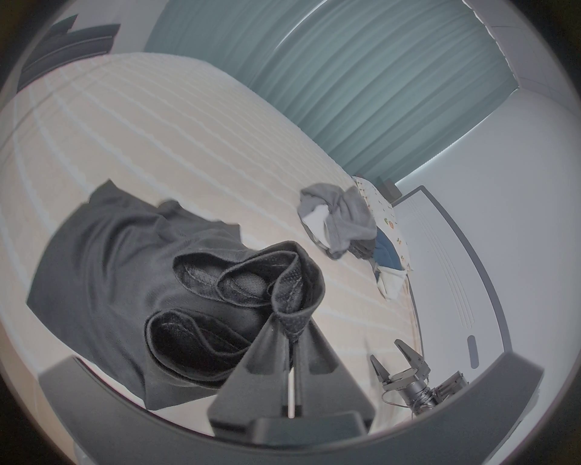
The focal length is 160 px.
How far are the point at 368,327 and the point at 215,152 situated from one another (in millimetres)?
591

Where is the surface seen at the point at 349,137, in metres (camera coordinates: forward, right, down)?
(1.261, 0.553, -0.872)

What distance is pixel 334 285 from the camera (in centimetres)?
35.5

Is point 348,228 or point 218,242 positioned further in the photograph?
point 348,228

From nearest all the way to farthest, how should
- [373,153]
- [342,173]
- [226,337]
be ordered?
[226,337], [342,173], [373,153]

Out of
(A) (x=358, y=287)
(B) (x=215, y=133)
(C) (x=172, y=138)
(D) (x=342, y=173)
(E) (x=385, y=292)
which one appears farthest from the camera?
(D) (x=342, y=173)

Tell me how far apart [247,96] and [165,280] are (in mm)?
1018

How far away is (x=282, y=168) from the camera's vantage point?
0.482 metres

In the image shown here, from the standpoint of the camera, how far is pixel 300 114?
1199 mm

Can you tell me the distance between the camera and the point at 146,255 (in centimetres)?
13.6

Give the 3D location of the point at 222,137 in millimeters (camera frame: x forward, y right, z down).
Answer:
(364, -179, -255)

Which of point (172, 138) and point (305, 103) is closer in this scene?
point (172, 138)

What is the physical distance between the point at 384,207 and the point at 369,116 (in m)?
0.861

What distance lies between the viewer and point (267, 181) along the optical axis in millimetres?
392

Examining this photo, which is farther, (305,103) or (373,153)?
(373,153)

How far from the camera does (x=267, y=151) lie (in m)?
0.482

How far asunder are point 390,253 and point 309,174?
43.0 centimetres

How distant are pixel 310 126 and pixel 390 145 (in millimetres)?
775

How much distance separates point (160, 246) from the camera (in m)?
0.152

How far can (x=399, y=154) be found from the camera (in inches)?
48.94

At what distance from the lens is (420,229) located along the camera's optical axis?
0.908 m

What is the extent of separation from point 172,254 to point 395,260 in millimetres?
619

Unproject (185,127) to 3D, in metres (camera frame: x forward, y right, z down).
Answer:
(0.289, -0.248, -0.248)
